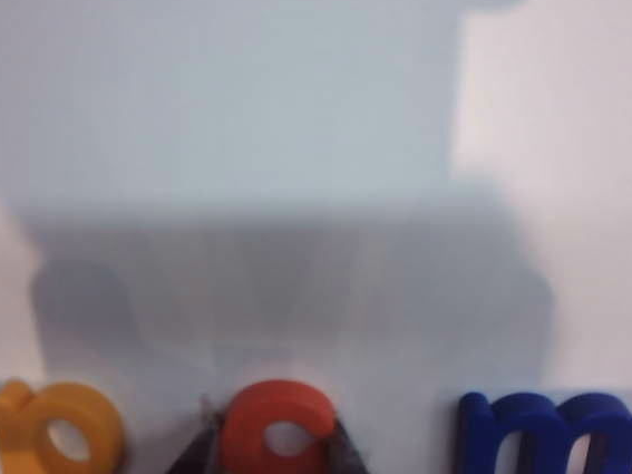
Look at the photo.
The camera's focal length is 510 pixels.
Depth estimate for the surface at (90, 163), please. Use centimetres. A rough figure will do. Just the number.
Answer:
9
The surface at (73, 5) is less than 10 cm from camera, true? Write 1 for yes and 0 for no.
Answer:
1
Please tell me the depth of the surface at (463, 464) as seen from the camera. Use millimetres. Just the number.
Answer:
99
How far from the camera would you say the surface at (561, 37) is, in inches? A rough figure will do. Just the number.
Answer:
3
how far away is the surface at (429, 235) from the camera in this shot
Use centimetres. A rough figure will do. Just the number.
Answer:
9
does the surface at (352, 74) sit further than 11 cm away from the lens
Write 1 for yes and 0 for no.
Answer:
0
